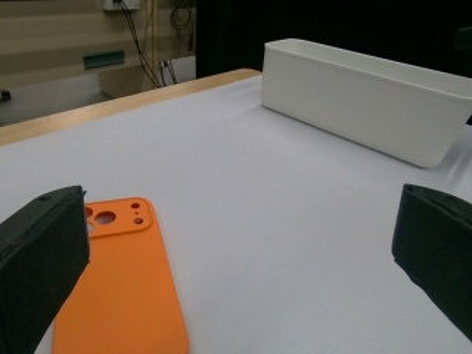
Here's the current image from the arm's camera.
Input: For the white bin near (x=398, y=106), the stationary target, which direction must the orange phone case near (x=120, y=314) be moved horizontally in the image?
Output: Right
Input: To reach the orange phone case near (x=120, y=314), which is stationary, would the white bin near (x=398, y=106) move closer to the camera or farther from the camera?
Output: Closer
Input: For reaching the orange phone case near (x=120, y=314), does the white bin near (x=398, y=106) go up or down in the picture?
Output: Down
